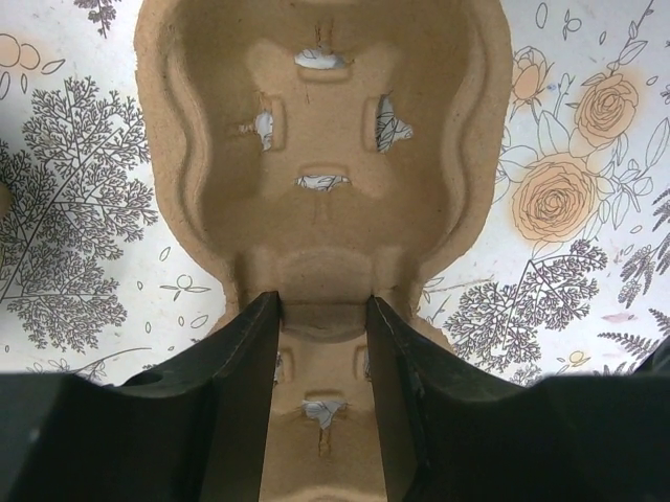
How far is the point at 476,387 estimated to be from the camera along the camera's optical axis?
6.8cm

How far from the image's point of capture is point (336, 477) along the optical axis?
17.6 centimetres

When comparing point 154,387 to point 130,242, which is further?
point 130,242

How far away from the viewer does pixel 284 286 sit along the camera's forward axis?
141 millimetres

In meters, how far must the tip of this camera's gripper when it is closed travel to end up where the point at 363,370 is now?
0.059

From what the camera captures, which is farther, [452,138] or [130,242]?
[130,242]

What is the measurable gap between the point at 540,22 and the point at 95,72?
16.8 cm

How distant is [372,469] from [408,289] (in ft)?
0.298

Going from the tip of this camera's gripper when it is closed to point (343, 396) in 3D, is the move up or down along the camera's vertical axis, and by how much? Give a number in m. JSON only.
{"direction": "down", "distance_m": 0.051}

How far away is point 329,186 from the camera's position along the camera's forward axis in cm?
16.5

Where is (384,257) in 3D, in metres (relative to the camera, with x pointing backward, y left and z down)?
(-0.140, -0.020, 0.001)

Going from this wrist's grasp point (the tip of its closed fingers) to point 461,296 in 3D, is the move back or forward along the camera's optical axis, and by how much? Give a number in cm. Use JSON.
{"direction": "forward", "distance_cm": 4.7}

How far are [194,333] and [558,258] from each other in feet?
0.575

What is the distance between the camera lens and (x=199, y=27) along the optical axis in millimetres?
116

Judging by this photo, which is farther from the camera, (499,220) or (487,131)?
(499,220)

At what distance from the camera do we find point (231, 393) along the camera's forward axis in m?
0.076

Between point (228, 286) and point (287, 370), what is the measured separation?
6.7cm

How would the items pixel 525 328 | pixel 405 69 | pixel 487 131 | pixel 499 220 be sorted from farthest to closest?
pixel 525 328 → pixel 499 220 → pixel 405 69 → pixel 487 131

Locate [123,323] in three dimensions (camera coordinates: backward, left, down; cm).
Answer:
(-18.6, 9.3, 3.1)

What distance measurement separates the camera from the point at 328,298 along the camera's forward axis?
0.469 feet

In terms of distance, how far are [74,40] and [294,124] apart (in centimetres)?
8.2

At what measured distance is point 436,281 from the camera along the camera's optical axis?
0.192m

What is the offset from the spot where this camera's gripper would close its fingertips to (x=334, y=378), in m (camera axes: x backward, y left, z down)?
(-0.045, -0.005, 0.040)

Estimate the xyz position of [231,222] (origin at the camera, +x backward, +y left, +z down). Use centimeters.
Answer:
(-14.4, 3.3, -1.1)

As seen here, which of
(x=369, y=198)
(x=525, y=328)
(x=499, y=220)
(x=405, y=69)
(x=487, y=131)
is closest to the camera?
(x=487, y=131)

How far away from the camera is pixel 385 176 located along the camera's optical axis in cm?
16.0

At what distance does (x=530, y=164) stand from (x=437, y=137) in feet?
0.232
